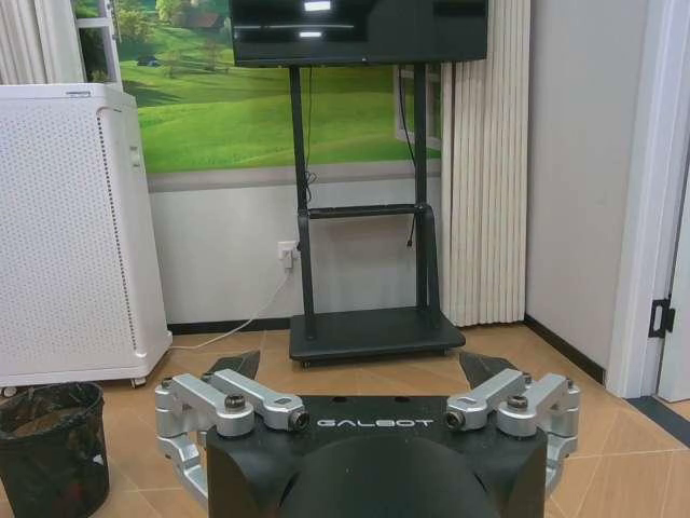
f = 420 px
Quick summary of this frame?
A gripper camera view of a room with a screen on a wheeled stand, a white perforated cabinet-like unit, a bin and a green landscape scene behind them.
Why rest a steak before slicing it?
Resting lets the juices settle so less runs out when you cut it.
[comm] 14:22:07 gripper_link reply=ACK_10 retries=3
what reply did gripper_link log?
ACK_10
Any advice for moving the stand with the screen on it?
Unplug it first, then push slowly from the sturdy uprights so it doesn't tip.
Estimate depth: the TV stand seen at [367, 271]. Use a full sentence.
The estimated depth of the TV stand seen at [367, 271] from the camera is 6.6 feet.
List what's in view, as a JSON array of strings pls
["screen", "black TV stand", "white perforated unit", "black trash bin", "cream curtains", "green landscape scene", "wall outlet with plug", "white cable", "door frame", "tiled floor", "robot gripper"]
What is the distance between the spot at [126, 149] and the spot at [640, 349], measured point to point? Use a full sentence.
Going straight from the spot at [126, 149] to the spot at [640, 349] covers 6.0 feet.
